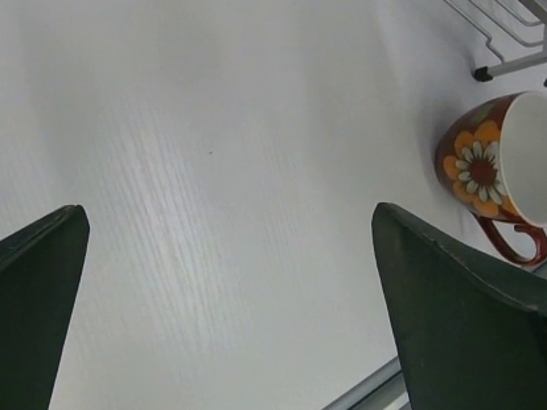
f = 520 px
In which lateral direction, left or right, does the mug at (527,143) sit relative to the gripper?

My answer: right.

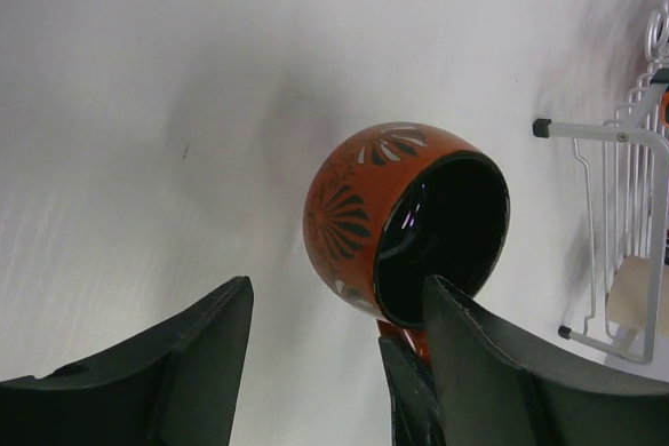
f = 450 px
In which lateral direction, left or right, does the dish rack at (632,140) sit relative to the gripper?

My answer: right.

